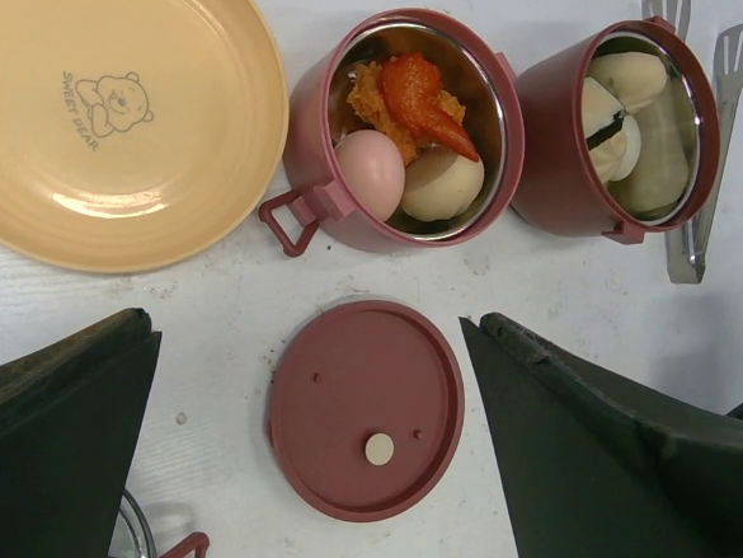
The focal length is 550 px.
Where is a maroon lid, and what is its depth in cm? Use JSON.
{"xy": [367, 387], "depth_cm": 37.5}
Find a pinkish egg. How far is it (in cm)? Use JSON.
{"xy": [367, 151], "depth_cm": 33.8}
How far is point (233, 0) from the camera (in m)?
0.33
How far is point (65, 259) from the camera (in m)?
0.29
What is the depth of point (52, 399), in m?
0.10
